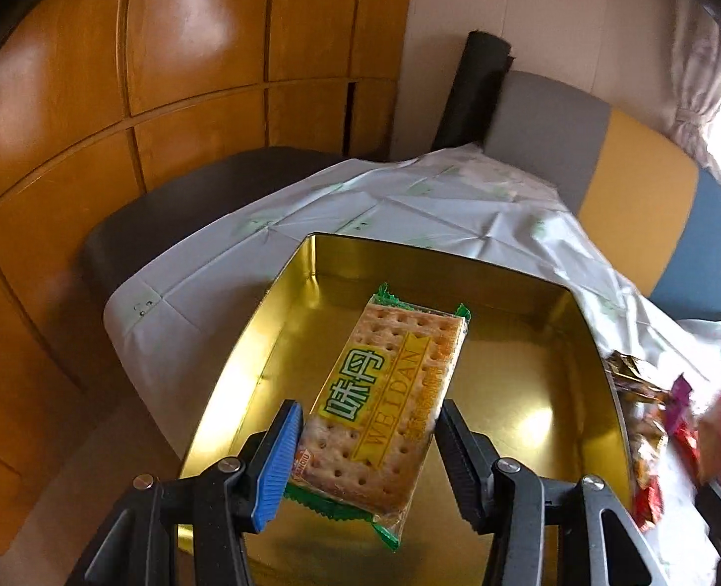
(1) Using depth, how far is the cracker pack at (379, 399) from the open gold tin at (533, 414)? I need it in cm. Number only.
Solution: 17.8
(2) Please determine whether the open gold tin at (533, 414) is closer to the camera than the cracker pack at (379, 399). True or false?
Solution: false
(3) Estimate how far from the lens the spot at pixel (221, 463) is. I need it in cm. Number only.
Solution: 7.0
